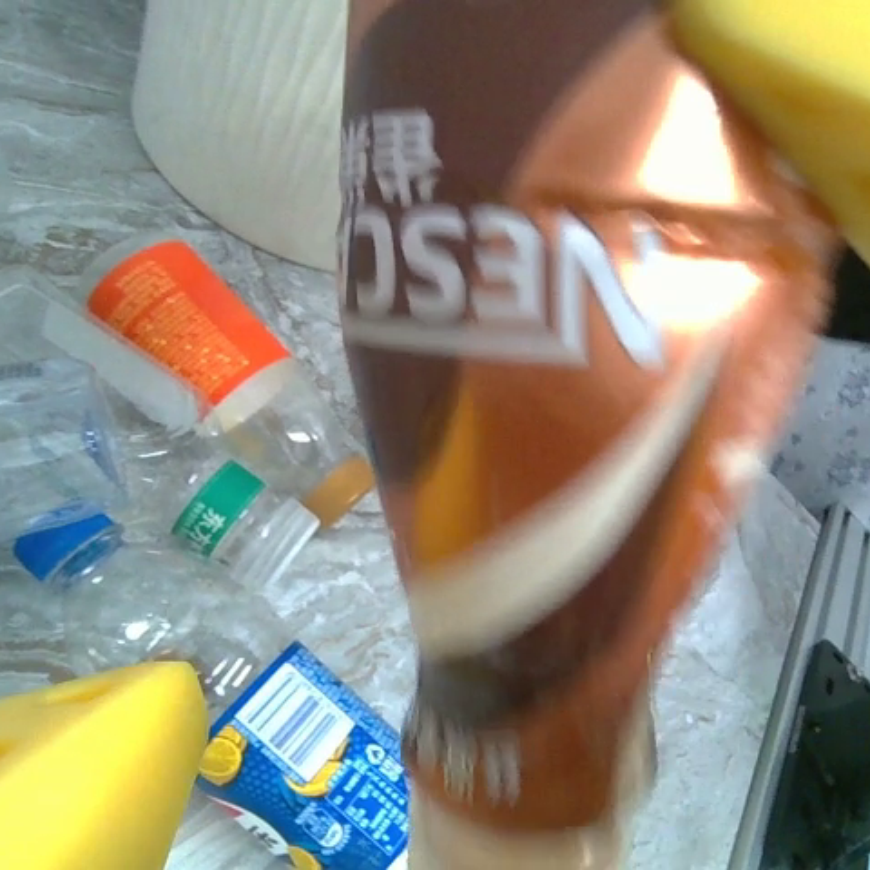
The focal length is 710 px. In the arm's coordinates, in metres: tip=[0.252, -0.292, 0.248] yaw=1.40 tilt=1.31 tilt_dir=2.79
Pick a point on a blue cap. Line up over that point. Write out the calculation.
Blue cap: pixel (64, 544)
Spot straight below the gripper: below the picture
Gap right in the picture ≈ -0.083 m
Gap up in the picture ≈ 0.110 m
Picture right, in the arm's axes = (cos(yaw), sin(yaw)) = (cos(1.40), sin(1.40)) = (0.170, 0.985)
Picture up, in the arm's axes = (-sin(yaw), cos(yaw)) = (-0.985, 0.170)
Move = gap right · picture right + gap up · picture up = -0.083 · (0.170, 0.985) + 0.110 · (-0.985, 0.170) = (-0.122, -0.063) m
New position = tip + move = (0.252, -0.292) + (-0.122, -0.063) = (0.130, -0.355) m
Length of the move = √((-0.122)² + (-0.063)²) = 0.137 m
Lined up already (within 0.02 m)? 0.137 ≥ 0.02, so no
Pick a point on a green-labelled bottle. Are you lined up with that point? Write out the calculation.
Green-labelled bottle: pixel (251, 517)
Spot straight below the gripper: below the picture
Gap right in the picture ≈ -0.027 m
Gap up in the picture ≈ 0.145 m
Picture right, in the arm's axes = (cos(yaw), sin(yaw)) = (cos(1.40), sin(1.40)) = (0.170, 0.985)
Picture up, in the arm's axes = (-sin(yaw), cos(yaw)) = (-0.985, 0.170)
Move = gap right · picture right + gap up · picture up = -0.027 · (0.170, 0.985) + 0.145 · (-0.985, 0.170) = (-0.147, -0.002) m
New position = tip + move = (0.252, -0.292) + (-0.147, -0.002) = (0.105, -0.294) m
Length of the move = √((-0.147)² + (-0.002)²) = 0.147 m
Lined up (within 0.02 m)? 0.147 ≥ 0.02, so no
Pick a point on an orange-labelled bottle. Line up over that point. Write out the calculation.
Orange-labelled bottle: pixel (187, 327)
Spot straight below the gripper: below the picture
Gap right in the picture ≈ -0.083 m
Gap up in the picture ≈ 0.218 m
Picture right, in the arm's axes = (cos(yaw), sin(yaw)) = (cos(1.40), sin(1.40)) = (0.170, 0.985)
Picture up, in the arm's axes = (-sin(yaw), cos(yaw)) = (-0.985, 0.170)
Move = gap right · picture right + gap up · picture up = -0.083 · (0.170, 0.985) + 0.218 · (-0.985, 0.170) = (-0.229, -0.045) m
New position = tip + move = (0.252, -0.292) + (-0.229, -0.045) = (0.023, -0.337) m
Length of the move = √((-0.229)² + (-0.045)²) = 0.233 m
Lined up already (within 0.02 m)? 0.233 ≥ 0.02, so no
